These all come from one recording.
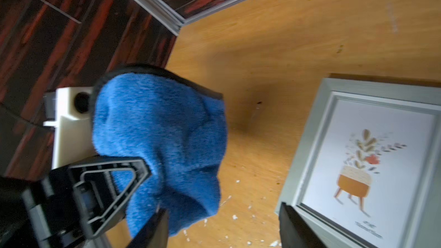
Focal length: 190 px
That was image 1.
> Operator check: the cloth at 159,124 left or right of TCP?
left
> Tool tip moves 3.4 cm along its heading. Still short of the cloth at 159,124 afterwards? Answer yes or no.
yes
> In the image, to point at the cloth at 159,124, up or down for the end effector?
up
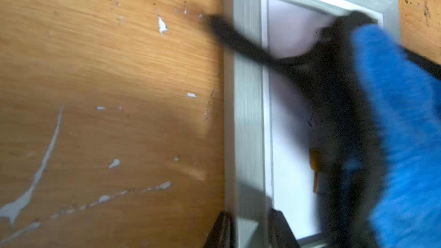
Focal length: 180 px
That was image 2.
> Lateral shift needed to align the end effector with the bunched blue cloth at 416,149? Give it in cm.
8.8 cm to the right
